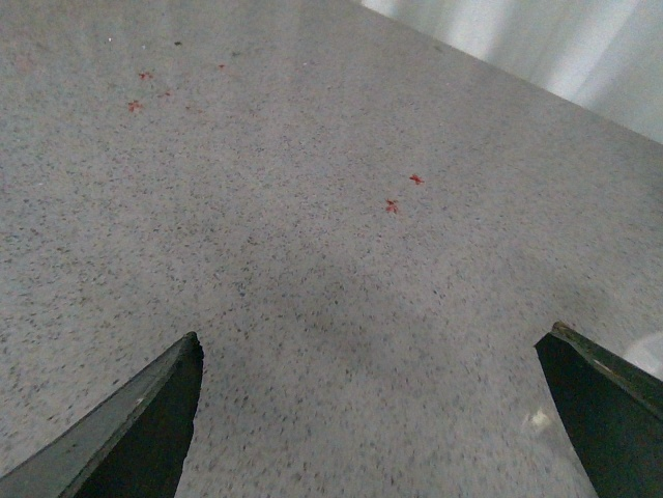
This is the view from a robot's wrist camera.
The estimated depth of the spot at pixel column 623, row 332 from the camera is thirty-one centimetres.
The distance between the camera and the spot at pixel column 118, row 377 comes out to twenty-two centimetres.
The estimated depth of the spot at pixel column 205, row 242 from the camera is twenty-nine centimetres.
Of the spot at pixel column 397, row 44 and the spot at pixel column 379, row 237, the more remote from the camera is the spot at pixel column 397, row 44.
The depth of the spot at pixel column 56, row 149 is thirty-three centimetres.
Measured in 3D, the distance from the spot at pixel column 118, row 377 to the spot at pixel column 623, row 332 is thirty-four centimetres.
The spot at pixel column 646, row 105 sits forty-eight centimetres from the camera.
